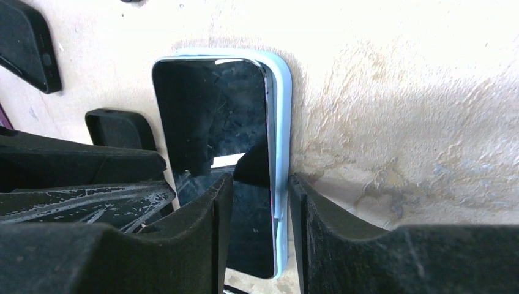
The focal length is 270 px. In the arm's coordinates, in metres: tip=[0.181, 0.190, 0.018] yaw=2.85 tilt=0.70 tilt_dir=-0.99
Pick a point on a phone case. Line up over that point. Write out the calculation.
Phone case: at (27, 57)
Going straight down, the gripper lands at: (261, 178)
Error right in the image ≈ -0.268 m
Error up in the image ≈ 0.047 m
Image right, in the arm's axes = (cos(yaw), sin(yaw)) = (cos(2.85), sin(2.85)) = (-0.958, 0.287)
Image up, in the arm's axes = (-sin(yaw), cos(yaw)) = (-0.287, -0.958)
Move = error right × image right + error up × image up = -0.268 × (-0.958, 0.287) + 0.047 × (-0.287, -0.958) = (0.243, -0.122) m
Target = tip + move = (0.181, 0.190) + (0.243, -0.122) = (0.424, 0.068) m
Distance to move = √(0.243² + (-0.122)²) = 0.272 m
Already lined up (within 0.02 m)? 0.272 ≥ 0.02, so no
